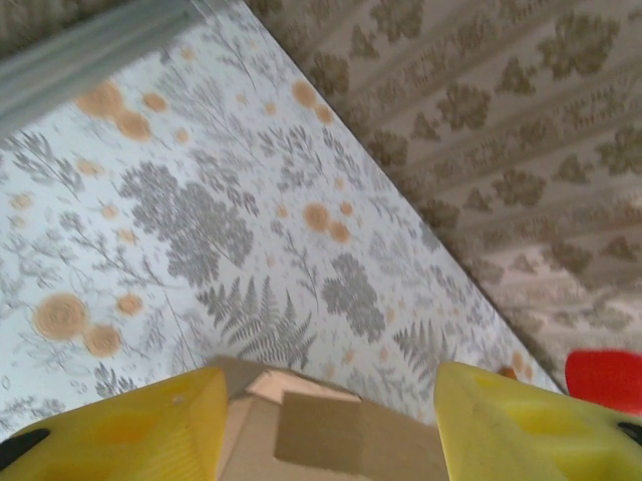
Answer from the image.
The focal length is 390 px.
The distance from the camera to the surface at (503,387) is 8 cm.
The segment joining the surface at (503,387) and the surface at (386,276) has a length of 51 cm.
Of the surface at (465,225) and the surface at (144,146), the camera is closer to the surface at (144,146).
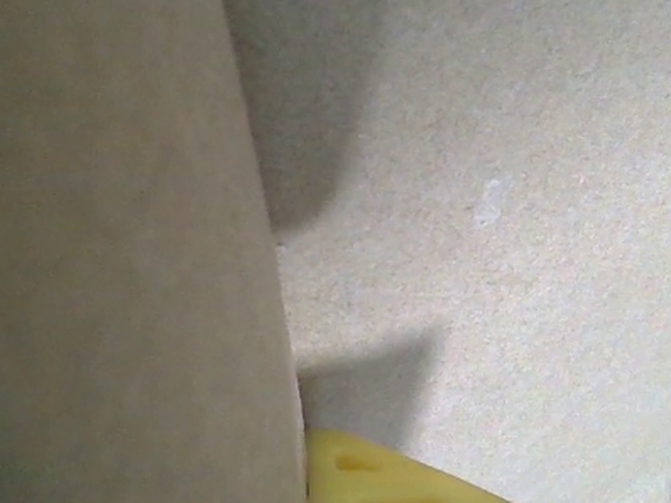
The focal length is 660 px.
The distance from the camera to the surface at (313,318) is 9 cm.
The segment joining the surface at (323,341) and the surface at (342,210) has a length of 2 cm.
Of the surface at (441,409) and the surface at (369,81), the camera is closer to the surface at (369,81).
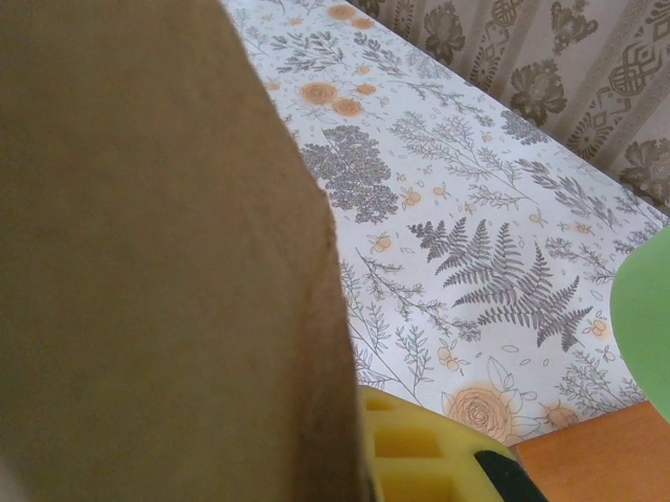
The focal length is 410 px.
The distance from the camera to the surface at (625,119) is 38 cm.
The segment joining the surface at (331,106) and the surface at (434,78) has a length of 13 cm.
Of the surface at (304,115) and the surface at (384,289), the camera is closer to the surface at (384,289).
